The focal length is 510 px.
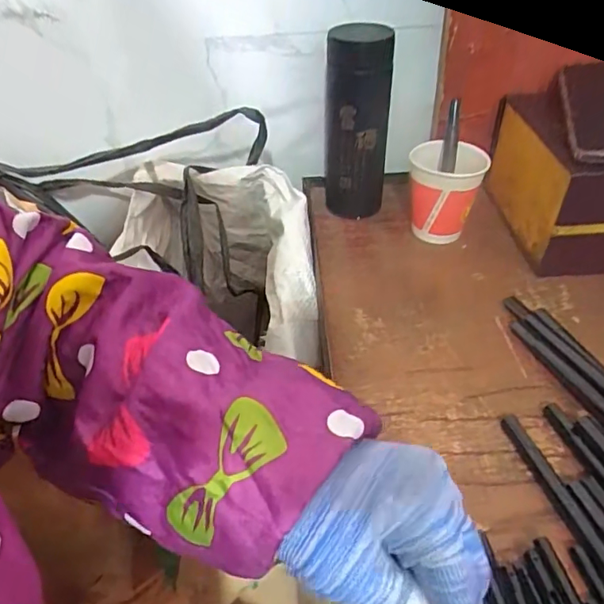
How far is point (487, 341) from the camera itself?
43.5cm

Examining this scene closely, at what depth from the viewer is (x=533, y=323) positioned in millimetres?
437

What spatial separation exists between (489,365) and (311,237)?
230 millimetres

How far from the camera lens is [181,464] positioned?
21.4cm

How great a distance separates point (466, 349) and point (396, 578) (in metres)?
0.261

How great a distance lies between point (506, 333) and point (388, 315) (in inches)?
3.97

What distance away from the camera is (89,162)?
1.788 ft

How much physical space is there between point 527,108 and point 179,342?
0.507 metres

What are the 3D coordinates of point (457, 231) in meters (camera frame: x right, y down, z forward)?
(0.163, -0.073, 0.536)

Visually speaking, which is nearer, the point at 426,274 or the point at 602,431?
the point at 602,431

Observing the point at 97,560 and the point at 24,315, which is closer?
the point at 24,315

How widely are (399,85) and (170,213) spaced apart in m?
0.354

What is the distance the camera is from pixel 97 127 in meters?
0.578

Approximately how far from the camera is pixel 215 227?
597 millimetres

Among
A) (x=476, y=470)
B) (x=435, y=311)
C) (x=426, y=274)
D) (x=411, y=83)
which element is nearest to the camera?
(x=476, y=470)

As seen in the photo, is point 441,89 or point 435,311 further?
point 441,89

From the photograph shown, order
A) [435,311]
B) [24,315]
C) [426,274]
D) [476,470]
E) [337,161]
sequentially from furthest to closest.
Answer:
[337,161], [426,274], [435,311], [476,470], [24,315]

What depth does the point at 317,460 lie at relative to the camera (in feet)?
0.661

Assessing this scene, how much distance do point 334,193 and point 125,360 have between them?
1.366 ft

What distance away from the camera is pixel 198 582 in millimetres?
524

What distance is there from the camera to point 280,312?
499 mm

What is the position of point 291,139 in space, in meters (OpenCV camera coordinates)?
(-0.013, -0.199, 0.628)

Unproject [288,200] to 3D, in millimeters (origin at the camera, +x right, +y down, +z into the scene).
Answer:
(-14, -110, 554)
